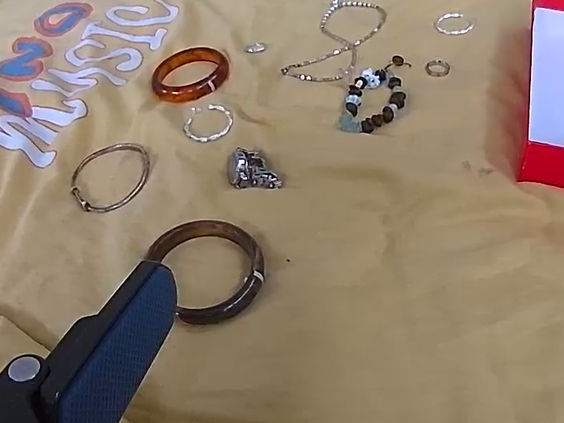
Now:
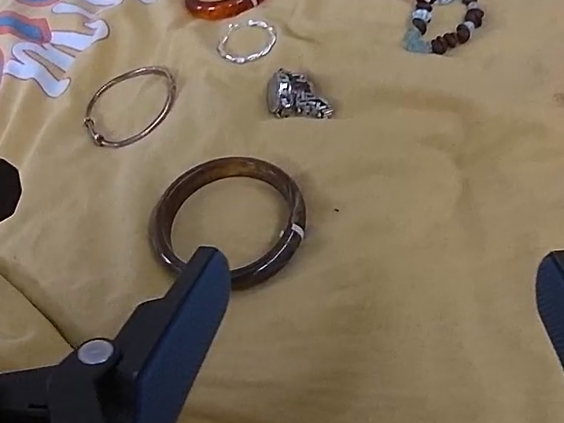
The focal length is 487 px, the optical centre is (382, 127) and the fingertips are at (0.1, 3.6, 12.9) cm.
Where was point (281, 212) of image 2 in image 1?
[244, 263]
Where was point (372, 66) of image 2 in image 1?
[314, 145]
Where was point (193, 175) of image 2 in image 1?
[171, 235]
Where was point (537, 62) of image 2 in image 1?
[449, 137]
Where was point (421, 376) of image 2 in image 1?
[363, 382]
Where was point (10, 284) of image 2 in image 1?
[17, 327]
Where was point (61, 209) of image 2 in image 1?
[59, 263]
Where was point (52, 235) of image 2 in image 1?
[53, 285]
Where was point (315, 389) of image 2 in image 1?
[282, 393]
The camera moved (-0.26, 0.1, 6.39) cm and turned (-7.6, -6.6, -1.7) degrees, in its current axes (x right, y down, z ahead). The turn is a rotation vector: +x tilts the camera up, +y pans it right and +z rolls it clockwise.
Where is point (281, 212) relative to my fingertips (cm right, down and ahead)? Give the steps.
In image 1: (244, 263)
Lens distortion: too large to triangulate
Depth by eye ≈ 22.4 cm
Right of the camera ≈ -4.8 cm
Down from the camera ≈ 4.0 cm
Offset = (right, down, depth) - fingertips = (-4.8, 4.0, 22.4) - (0.1, 3.6, 12.9) = (-4.9, 0.4, 9.5) cm
Would closing now pinch that exact spot? no
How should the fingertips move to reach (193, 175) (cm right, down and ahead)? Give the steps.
In image 1: (171, 235)
Lens distortion: too large to triangulate
Depth by eye ≈ 23.8 cm
Right of the camera ≈ -9.8 cm
Down from the camera ≈ 2.5 cm
Offset = (right, down, depth) - fingertips = (-9.8, 2.5, 23.8) - (0.1, 3.6, 12.9) = (-9.9, -1.1, 10.9) cm
Would closing now pinch that exact spot? no
